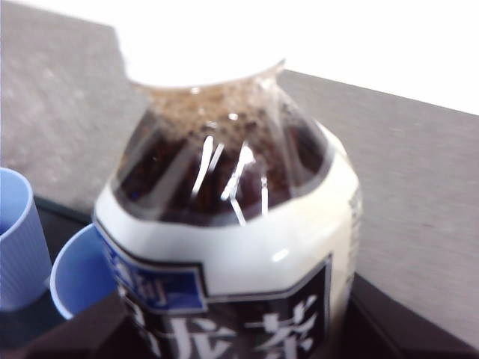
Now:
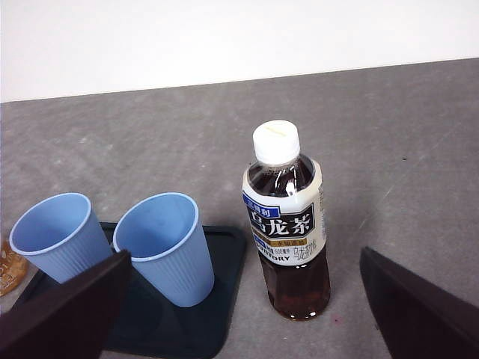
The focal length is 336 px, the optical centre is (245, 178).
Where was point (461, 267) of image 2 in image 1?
out of view
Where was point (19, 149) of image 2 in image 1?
out of view
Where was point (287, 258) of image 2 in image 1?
out of view
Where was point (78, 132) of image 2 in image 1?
[44, 63]
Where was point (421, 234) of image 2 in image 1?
hidden
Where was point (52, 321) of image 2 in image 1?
on the gripper
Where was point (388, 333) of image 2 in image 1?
on the gripper
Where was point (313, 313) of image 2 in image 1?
out of view
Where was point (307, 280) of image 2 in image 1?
out of view
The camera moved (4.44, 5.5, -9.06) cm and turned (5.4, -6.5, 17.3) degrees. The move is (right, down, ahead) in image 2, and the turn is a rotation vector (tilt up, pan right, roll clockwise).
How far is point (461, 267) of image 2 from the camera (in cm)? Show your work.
Match in image 1: out of view, so can't triangulate
Depth ≈ 34.0 cm
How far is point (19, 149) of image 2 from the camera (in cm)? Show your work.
Match in image 1: out of view, so can't triangulate
Depth ≈ 69.2 cm
